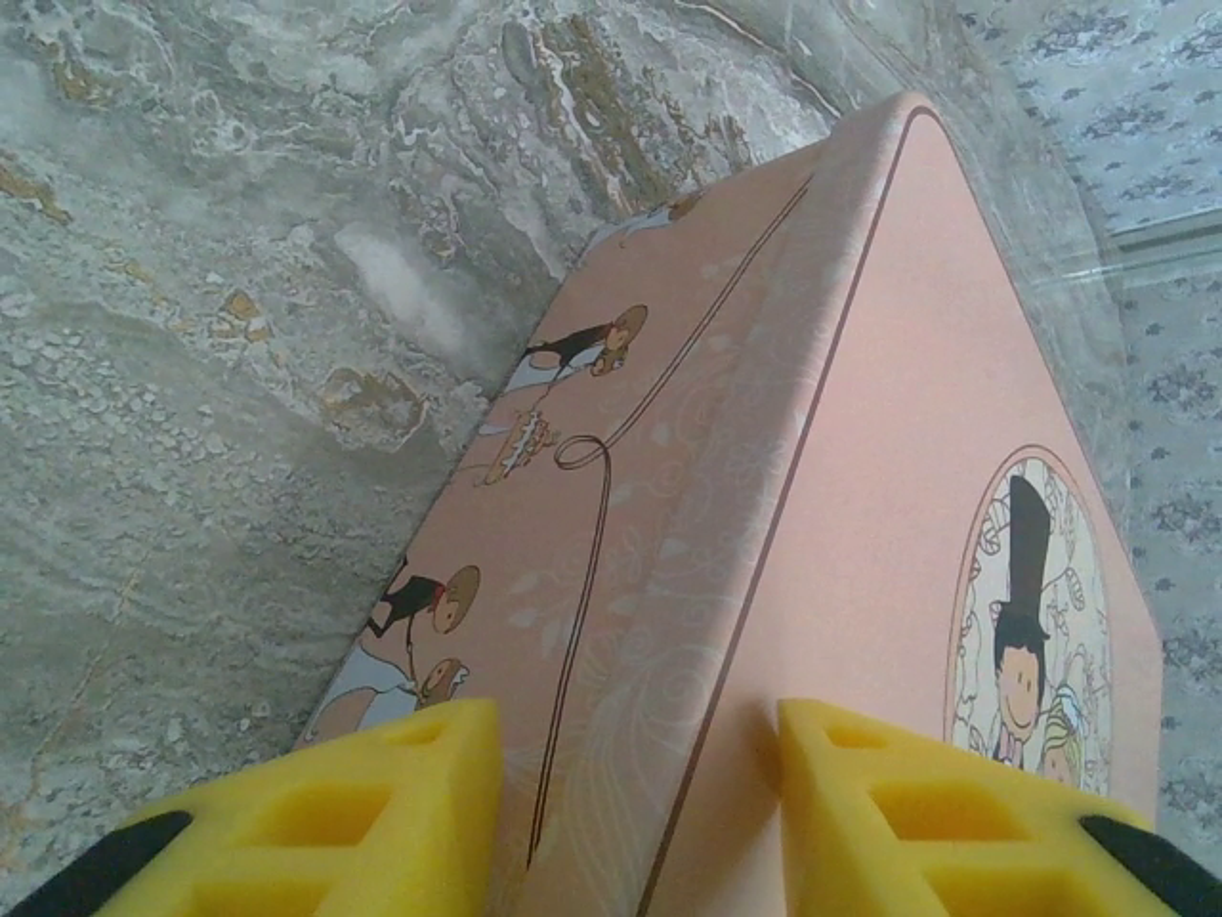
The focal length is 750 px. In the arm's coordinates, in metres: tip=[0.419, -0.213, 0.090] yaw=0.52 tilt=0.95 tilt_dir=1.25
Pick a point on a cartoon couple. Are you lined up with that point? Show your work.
Cartoon couple: pixel (375, 688)
Where the gripper would land if lowered vertically: (630, 741)
Error right in the image ≈ -0.006 m
Error up in the image ≈ 0.001 m
Image right, in the arm's axes = (cos(yaw), sin(yaw)) = (cos(0.52), sin(0.52)) = (0.868, 0.497)
Image up, in the arm's axes = (-sin(yaw), cos(yaw)) = (-0.497, 0.868)
Move = error right × image right + error up × image up = -0.006 × (0.868, 0.497) + 0.001 × (-0.497, 0.868) = (-0.006, -0.002) m
Goal = tip + move = (0.419, -0.213) + (-0.006, -0.002) = (0.413, -0.215) m
Distance to move = √((-0.006)² + (-0.002)²) = 0.006 m
Lined up (within 0.02 m)? 0.006 < 0.02, so yes
